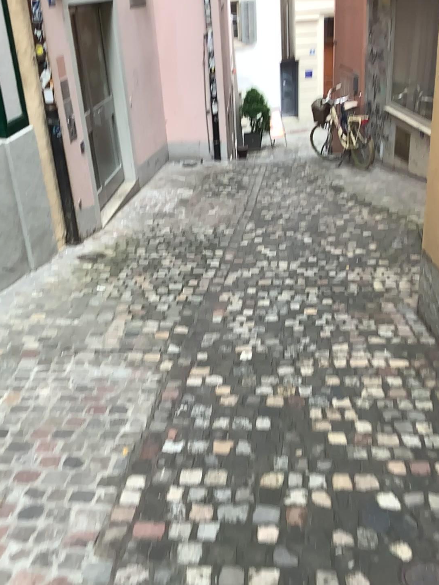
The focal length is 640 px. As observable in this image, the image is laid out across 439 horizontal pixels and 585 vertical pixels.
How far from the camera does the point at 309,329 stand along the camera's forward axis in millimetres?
3756

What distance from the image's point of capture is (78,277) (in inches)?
189

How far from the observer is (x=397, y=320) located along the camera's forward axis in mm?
3850

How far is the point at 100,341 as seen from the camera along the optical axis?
3714 millimetres

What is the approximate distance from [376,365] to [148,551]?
1.64 meters

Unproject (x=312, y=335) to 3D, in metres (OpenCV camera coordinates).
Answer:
(0.53, 0.25, 3.68)

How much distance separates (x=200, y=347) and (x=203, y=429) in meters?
0.86

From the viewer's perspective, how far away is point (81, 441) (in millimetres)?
2759

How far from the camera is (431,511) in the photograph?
2.29m

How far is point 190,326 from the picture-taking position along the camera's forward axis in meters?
3.86

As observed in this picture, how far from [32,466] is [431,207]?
2.52m

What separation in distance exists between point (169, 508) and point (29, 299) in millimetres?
2406

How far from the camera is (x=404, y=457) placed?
8.54ft

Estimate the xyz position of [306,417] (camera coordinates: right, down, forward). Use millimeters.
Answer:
(391, 561, 2882)

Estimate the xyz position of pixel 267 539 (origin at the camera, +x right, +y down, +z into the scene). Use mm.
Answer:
(162, 835, 2184)

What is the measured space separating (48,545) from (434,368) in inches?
80.8

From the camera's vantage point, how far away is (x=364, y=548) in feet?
7.00
